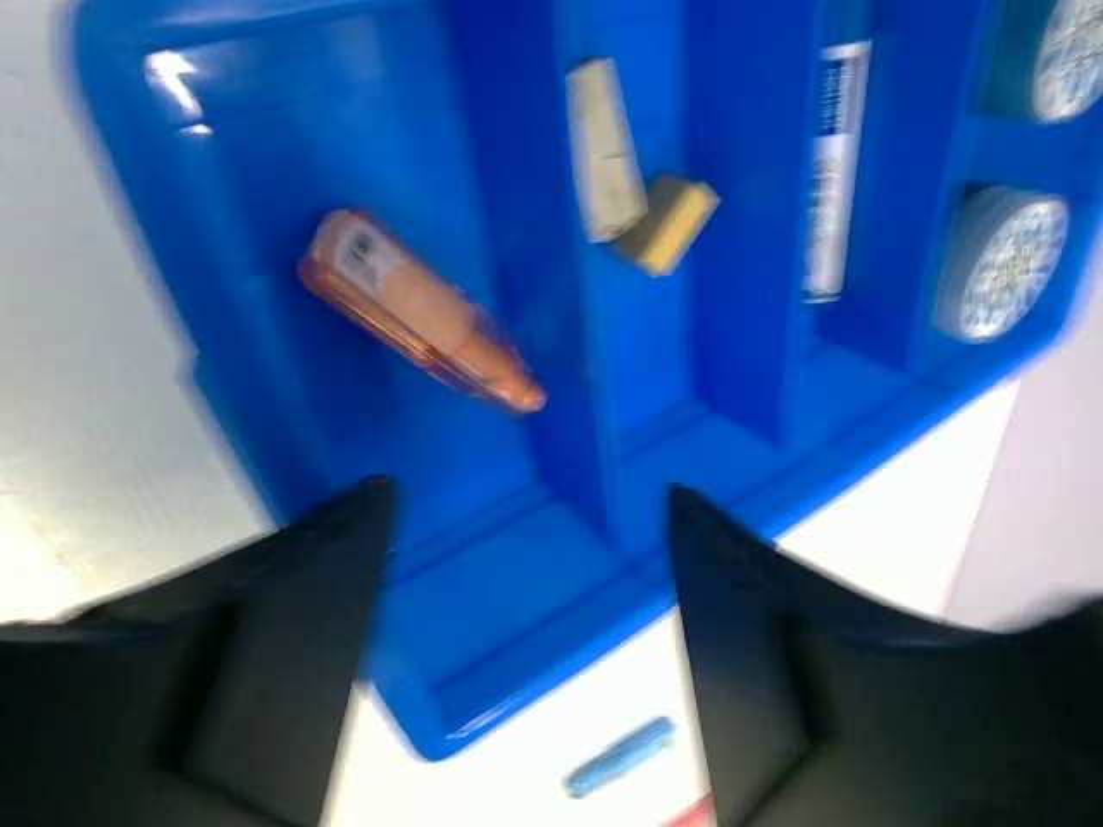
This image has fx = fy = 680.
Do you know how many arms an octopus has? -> An octopus has eight arms.
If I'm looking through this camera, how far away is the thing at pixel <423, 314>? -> It's about 18.9 cm away.
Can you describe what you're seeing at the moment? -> I see a blue compartmented tray on a pale surface, holding an orange see-through item, two small yellowish blocks, a white tube with dark lettering and two round containers, with my dark gripper fingers in front.
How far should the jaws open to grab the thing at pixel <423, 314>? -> Just about 2.5 cm.
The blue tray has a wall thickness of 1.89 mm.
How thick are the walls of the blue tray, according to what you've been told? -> The blue tray's walls are 1.89 mm thick.
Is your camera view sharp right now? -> No, the picture is rather soft and blurry, especially the gripper fingers, and some of the pale surface is overexposed.
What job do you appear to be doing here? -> Probably sorting or picking small items
